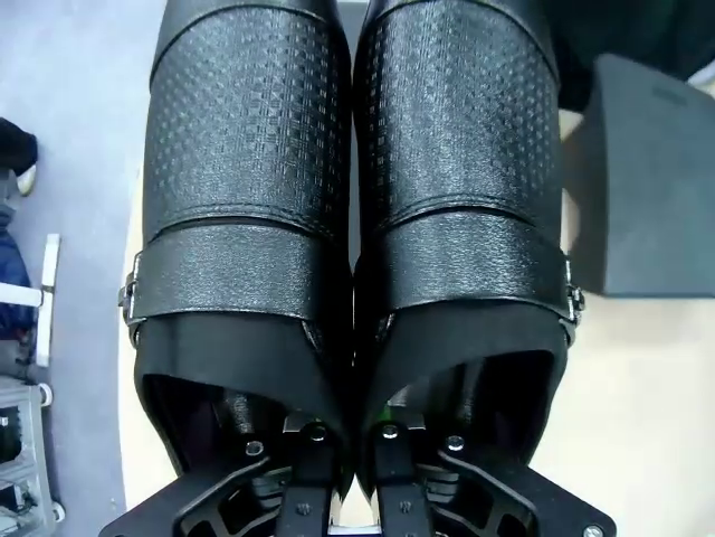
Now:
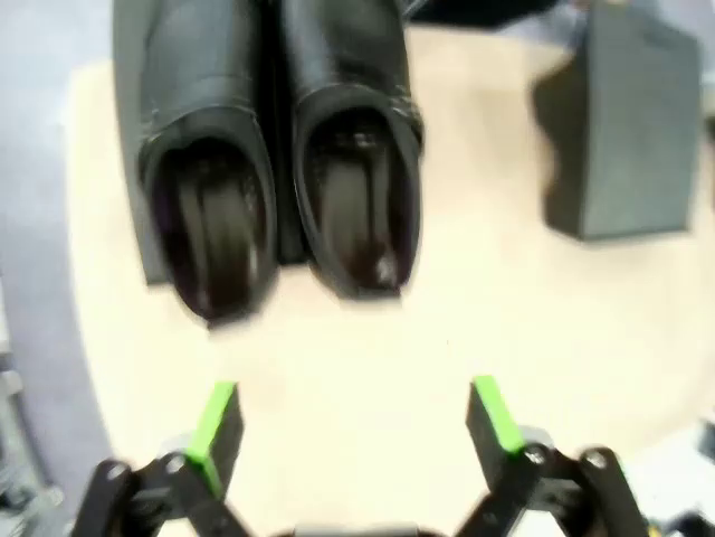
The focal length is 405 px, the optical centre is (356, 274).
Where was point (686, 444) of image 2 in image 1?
out of view
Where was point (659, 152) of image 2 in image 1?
[684, 216]
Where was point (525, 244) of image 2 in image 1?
hidden
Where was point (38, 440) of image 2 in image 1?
[53, 456]
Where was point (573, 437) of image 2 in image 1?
hidden
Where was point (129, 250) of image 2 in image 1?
hidden
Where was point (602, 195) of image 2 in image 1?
[623, 253]
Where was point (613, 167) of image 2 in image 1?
[635, 226]
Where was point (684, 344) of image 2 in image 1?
out of view
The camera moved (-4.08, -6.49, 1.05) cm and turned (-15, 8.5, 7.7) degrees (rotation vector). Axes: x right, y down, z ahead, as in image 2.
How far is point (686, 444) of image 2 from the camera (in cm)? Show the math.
In image 1: out of view, so can't triangulate
Depth by eye ≈ 65.0 cm
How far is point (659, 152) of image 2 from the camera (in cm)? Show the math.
In image 1: (684, 216)
Lens distortion: too large to triangulate
Depth by eye ≈ 33.7 cm
